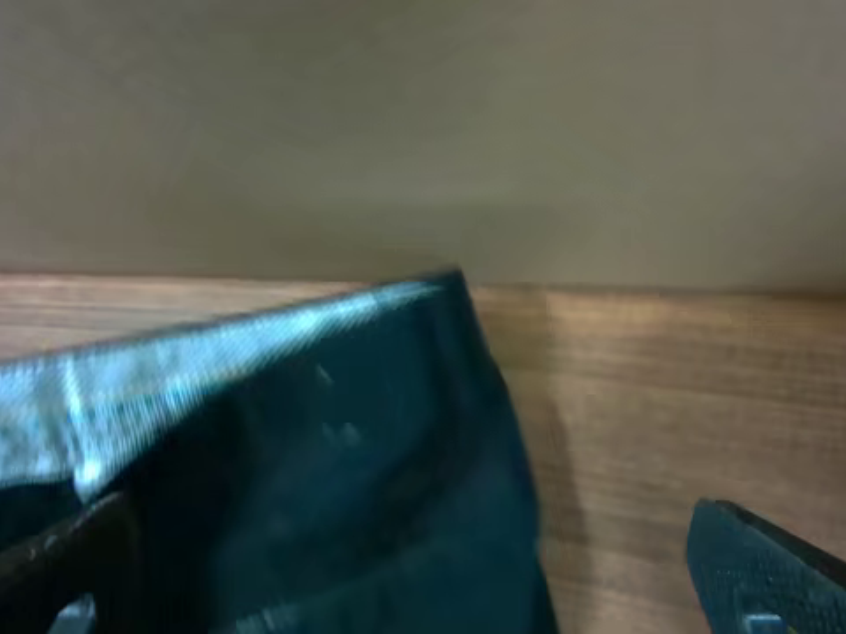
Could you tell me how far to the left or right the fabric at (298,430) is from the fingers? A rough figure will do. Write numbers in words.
left: fifty-seven millimetres
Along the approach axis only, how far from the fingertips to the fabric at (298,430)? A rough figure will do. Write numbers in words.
one hundred thirty-four millimetres
